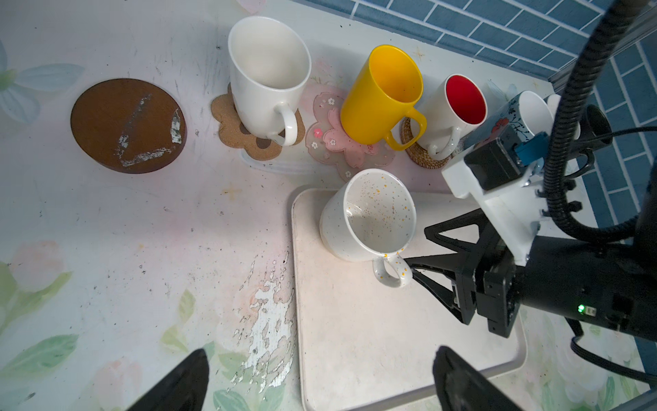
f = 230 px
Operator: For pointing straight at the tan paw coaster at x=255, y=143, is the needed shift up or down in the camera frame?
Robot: up
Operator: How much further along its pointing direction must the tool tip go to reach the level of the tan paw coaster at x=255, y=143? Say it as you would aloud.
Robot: twenty-six centimetres
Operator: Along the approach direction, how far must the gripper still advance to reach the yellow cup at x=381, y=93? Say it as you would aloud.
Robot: twenty-five centimetres
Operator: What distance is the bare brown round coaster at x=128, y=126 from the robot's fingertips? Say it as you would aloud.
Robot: thirty-one centimetres
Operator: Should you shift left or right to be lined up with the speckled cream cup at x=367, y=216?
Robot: right
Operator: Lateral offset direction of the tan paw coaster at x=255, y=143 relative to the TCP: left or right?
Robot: left
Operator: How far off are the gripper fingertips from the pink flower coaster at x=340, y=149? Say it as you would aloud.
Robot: thirty centimetres
